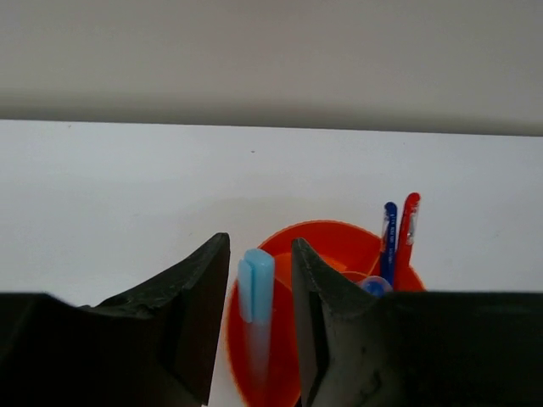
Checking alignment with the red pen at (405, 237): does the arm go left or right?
right
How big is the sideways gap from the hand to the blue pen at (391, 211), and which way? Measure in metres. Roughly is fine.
0.09 to the right
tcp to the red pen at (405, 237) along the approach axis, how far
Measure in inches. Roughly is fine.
2
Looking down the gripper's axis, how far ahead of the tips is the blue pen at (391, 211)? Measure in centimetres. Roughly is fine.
6
